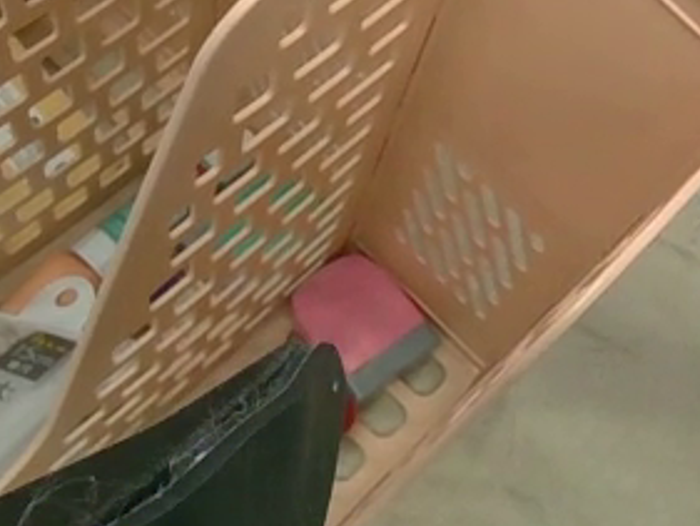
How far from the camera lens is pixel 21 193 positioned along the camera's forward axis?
399 millimetres

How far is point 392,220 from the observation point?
410mm

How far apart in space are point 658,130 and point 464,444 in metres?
0.229

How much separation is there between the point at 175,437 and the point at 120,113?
0.310m

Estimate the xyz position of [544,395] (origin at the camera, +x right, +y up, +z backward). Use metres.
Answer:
(0.084, -0.057, -0.461)

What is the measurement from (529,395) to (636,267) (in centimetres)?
8.2

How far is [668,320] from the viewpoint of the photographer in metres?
0.479

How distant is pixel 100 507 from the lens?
9.4 centimetres

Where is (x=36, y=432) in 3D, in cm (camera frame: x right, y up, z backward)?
(-9.2, -5.1, -36.3)

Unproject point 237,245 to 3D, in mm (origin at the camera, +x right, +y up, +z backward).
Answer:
(-30, 5, -323)

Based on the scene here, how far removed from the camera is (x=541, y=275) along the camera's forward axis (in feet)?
1.147

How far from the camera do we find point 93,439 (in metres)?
0.378

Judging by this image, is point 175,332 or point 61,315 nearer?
point 175,332

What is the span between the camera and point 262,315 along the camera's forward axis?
1.413 ft

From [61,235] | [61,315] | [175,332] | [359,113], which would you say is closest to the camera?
[359,113]

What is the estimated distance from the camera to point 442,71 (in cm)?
30.6

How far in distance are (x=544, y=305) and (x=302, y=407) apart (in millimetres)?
242

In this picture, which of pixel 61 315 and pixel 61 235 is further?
pixel 61 235

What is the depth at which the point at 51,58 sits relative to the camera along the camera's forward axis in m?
0.351

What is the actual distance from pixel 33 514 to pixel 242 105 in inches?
6.01

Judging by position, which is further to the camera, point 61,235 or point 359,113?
point 61,235

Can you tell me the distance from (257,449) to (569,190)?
200mm

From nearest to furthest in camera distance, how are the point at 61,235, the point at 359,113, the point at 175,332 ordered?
the point at 359,113 < the point at 175,332 < the point at 61,235
